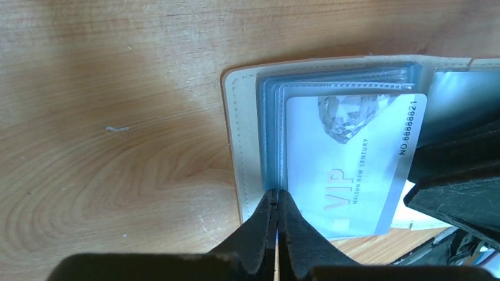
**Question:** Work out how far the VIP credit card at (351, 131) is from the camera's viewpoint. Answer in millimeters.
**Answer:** 129mm.

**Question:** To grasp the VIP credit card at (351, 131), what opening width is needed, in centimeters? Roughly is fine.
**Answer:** 6cm.

